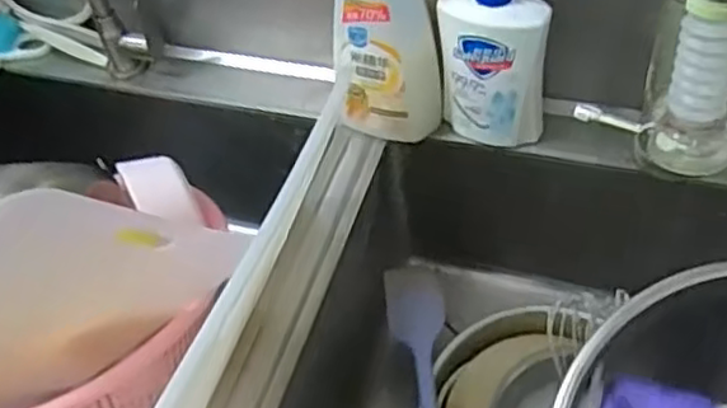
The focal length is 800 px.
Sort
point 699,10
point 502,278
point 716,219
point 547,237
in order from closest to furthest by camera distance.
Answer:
point 699,10 < point 716,219 < point 547,237 < point 502,278

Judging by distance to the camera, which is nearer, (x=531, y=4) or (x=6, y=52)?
(x=531, y=4)

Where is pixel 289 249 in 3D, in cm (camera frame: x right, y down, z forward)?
(-6.1, 3.8, 67.2)

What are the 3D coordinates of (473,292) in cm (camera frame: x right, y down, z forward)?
(12.0, 9.6, 87.0)

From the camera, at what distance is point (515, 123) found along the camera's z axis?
0.679 metres

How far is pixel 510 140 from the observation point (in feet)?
2.281

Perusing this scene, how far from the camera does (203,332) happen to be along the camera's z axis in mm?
621

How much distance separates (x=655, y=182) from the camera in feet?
2.344

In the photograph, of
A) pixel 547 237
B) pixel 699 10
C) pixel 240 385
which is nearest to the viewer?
pixel 699 10

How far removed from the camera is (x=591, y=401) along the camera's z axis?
406 millimetres

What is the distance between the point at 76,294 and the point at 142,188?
12.6 cm

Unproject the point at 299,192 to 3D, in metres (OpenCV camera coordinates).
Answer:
(-0.055, -0.010, 0.698)

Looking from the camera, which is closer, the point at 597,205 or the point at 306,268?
the point at 306,268

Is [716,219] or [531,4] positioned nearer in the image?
[531,4]

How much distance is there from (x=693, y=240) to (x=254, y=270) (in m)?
0.385

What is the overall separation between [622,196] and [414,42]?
0.791 ft

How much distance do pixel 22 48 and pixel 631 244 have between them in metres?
0.673

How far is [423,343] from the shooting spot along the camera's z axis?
741 millimetres

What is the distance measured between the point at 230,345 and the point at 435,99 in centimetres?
27.9

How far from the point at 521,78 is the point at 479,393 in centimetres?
29.3

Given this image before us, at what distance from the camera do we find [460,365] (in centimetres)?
75.6

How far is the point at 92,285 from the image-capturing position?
1.971 ft

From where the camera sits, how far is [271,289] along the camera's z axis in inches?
25.54
